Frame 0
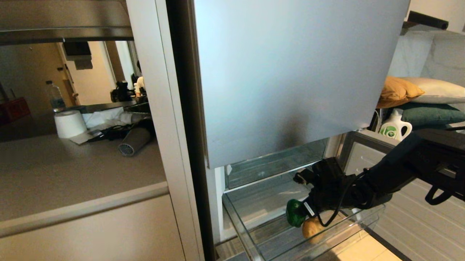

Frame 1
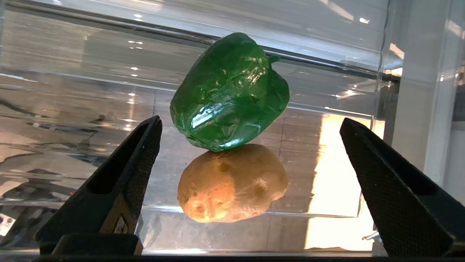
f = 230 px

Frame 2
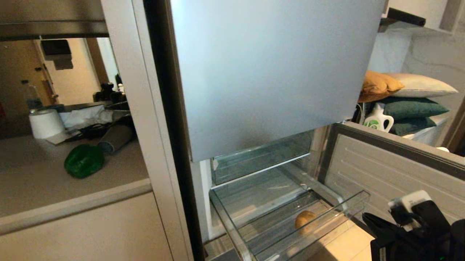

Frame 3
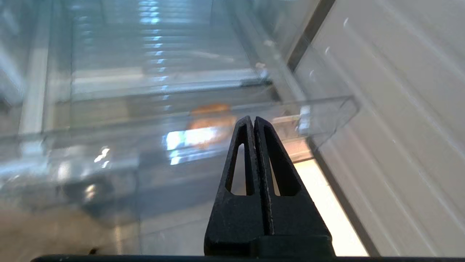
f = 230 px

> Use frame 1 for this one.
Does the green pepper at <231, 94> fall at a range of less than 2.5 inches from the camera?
no
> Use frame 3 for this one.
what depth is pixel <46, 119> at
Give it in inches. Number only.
13.3
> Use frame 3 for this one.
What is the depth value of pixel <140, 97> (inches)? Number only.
18.8
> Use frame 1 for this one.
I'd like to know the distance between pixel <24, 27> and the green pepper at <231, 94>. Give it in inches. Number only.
8.4
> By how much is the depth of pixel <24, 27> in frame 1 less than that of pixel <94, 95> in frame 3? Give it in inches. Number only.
9.4
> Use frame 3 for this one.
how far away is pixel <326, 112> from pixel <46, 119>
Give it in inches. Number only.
17.9
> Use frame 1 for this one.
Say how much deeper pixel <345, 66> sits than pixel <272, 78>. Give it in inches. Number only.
4.5
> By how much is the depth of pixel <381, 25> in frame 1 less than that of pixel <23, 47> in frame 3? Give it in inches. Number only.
4.1
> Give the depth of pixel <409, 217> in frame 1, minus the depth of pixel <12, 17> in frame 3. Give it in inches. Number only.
-10.8
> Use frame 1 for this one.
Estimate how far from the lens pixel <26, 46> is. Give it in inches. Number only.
8.5
